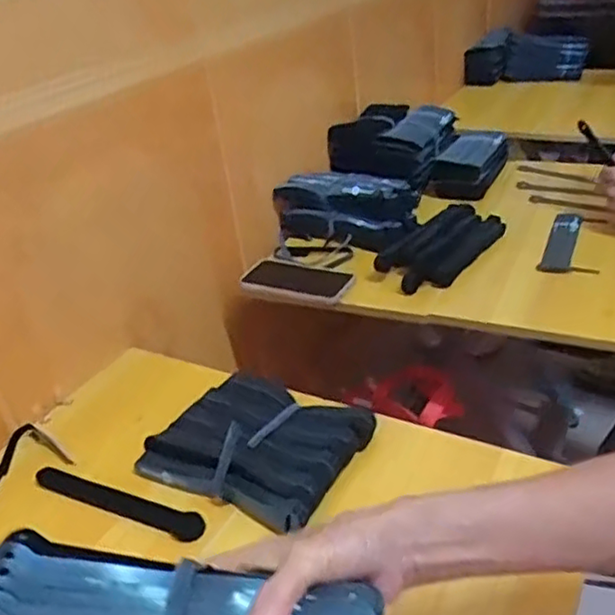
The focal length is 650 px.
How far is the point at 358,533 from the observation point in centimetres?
37.4

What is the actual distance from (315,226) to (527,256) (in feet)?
1.135

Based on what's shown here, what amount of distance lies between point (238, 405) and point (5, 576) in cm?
39.4

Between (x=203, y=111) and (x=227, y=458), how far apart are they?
0.545m

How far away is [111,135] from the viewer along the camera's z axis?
876 mm

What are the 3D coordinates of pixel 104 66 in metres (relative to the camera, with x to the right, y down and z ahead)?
(-0.257, -0.305, 0.823)

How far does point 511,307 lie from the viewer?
982 millimetres

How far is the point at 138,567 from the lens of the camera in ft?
1.148

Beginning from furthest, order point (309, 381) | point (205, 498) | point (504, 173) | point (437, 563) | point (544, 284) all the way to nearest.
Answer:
1. point (309, 381)
2. point (504, 173)
3. point (544, 284)
4. point (205, 498)
5. point (437, 563)

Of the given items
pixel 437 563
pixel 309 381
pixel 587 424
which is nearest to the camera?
pixel 437 563

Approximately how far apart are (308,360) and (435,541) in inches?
46.96

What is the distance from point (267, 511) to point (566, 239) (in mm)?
716

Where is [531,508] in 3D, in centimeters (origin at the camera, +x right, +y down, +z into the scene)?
(13.1, 11.7, 38.0)

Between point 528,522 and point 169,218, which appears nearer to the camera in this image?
point 528,522

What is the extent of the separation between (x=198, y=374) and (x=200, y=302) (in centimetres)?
24.3

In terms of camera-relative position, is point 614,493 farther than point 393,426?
No

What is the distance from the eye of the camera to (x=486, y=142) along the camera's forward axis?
1.207 m

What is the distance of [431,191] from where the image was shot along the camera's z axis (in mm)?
1220

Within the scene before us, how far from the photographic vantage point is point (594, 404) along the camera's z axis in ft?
4.470

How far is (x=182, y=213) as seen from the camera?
0.978m

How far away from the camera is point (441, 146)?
4.252 ft

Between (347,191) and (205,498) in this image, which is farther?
(347,191)

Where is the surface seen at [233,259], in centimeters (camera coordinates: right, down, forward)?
(-11.9, -7.7, 104.4)
